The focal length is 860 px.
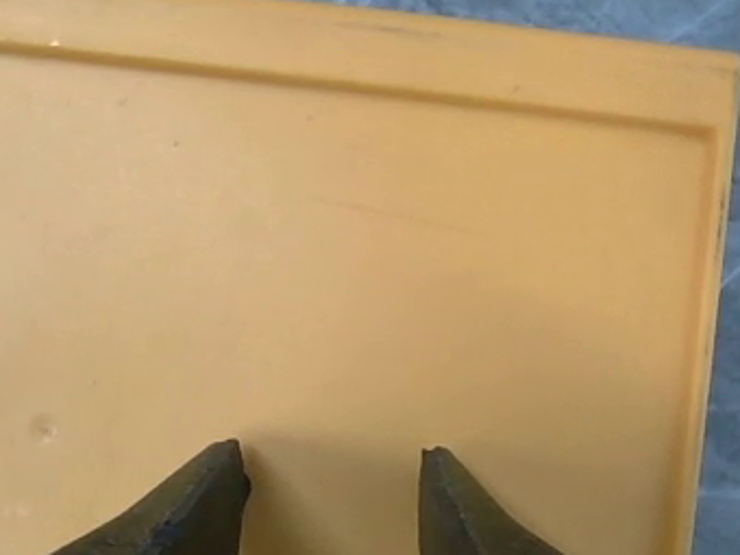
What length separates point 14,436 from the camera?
149mm

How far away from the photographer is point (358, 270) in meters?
0.154

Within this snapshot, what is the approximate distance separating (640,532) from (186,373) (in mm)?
85

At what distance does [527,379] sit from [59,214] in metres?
0.089

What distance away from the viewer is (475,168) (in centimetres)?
15.6

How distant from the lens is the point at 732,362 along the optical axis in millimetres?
300

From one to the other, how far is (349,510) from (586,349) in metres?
0.051

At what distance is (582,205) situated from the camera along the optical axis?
0.510 feet

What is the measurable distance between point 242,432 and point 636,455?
7.0cm

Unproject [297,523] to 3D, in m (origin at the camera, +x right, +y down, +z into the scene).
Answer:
(-0.013, 0.044, 0.148)

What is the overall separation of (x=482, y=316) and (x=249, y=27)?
0.066 m

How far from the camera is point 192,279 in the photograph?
15.3cm

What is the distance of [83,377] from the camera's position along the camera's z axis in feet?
0.495

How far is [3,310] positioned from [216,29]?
63mm

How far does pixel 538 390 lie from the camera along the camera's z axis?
0.497ft

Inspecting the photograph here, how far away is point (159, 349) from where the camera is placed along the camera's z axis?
152mm

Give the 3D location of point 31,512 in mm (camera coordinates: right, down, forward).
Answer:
(-60, 42, 148)

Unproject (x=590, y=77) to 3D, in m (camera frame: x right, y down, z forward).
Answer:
(0.039, -0.035, 0.155)
